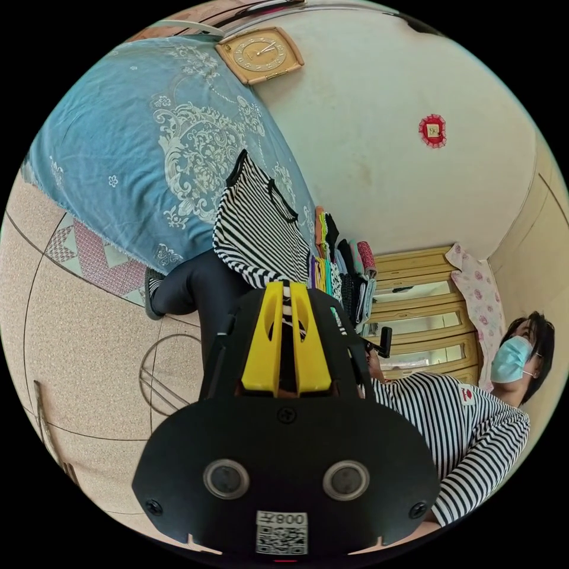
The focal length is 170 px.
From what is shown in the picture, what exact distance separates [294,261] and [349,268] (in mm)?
1034

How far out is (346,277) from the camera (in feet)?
4.759

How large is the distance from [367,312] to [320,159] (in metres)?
1.237

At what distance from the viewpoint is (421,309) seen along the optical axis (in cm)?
156.9

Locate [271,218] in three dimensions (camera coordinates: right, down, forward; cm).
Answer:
(-5.6, -26.0, 57.7)

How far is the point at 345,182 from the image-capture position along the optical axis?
1182 mm

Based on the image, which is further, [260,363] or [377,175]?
[377,175]

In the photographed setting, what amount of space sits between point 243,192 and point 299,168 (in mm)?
915

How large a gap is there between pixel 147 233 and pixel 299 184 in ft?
3.425

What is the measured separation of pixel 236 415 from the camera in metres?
0.046

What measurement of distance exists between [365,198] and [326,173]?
447 mm

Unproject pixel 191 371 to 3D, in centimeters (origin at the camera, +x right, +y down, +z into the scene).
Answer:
(-52.5, 45.6, 77.3)

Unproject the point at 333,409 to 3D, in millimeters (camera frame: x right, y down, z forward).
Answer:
(16, 42, 48)

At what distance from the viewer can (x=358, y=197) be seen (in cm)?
131.0

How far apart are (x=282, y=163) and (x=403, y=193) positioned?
1.183 metres

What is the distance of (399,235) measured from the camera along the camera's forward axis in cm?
168.5

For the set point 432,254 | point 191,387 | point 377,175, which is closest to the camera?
point 191,387

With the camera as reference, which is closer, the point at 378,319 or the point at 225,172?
the point at 225,172

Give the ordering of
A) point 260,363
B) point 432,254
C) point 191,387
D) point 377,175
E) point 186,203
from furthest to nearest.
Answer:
point 432,254 > point 377,175 > point 191,387 > point 186,203 > point 260,363

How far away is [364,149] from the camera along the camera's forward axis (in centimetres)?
88.3

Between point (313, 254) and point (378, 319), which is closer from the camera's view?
point (313, 254)

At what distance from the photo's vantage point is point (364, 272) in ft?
4.983

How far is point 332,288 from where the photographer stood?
0.995m
